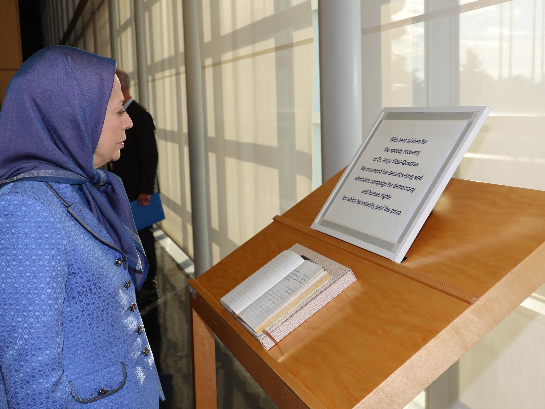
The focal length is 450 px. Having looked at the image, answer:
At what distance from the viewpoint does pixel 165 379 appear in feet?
8.15

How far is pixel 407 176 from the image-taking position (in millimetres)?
1084

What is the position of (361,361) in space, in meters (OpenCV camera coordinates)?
(0.17, 0.29, 0.83)

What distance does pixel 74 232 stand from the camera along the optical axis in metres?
0.96

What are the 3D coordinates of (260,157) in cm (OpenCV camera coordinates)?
(-7, -29, 276)

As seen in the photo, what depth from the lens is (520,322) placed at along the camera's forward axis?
4.67ft

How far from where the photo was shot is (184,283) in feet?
12.9

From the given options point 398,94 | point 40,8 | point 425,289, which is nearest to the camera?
point 425,289

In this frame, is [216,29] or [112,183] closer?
[112,183]

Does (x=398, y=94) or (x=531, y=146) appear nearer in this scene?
(x=531, y=146)

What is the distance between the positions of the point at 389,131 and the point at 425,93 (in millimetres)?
492

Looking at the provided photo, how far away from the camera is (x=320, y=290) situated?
1034 mm

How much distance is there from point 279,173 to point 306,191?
0.27 m

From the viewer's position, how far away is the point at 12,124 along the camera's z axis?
0.96m

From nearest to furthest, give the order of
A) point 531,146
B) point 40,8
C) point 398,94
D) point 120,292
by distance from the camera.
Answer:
point 120,292
point 531,146
point 398,94
point 40,8

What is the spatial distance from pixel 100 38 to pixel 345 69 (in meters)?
7.24

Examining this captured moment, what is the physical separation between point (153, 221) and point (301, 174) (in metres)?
1.50

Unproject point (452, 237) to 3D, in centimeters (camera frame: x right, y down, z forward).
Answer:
(41, 7, 103)

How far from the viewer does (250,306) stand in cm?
109

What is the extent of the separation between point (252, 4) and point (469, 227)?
2.10 metres

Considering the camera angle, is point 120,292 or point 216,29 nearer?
point 120,292

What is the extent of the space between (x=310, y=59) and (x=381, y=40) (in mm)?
470

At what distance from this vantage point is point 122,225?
3.84ft
